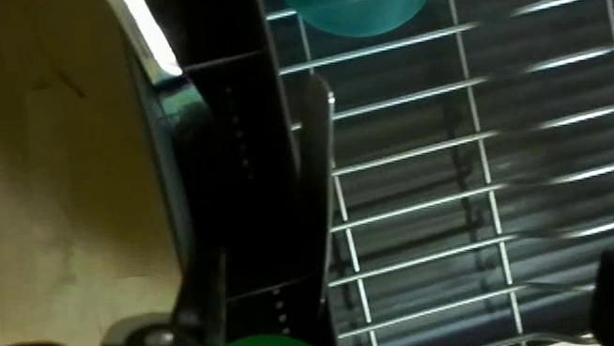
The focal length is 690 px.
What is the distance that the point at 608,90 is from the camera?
41.2 centimetres

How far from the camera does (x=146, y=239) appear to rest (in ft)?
1.392

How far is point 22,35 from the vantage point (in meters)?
0.407

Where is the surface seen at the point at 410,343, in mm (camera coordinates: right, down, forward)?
(62, 102, 411)

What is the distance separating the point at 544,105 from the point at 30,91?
0.304 metres

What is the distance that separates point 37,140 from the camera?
0.411 m

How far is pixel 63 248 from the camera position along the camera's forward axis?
417 millimetres

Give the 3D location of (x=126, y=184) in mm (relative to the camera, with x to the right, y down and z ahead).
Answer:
(-112, 7, 421)

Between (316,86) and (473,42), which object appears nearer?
(316,86)

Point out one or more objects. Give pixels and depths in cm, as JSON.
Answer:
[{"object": "knife", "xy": [316, 147], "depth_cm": 21.0}]

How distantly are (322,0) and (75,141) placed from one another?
6.97 inches

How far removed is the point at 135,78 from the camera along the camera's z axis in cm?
26.7

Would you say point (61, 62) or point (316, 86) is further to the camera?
point (61, 62)

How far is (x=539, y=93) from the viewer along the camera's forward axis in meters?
0.408

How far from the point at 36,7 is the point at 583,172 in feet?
1.068

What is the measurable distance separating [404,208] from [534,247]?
0.084 meters

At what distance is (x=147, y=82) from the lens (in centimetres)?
27.0
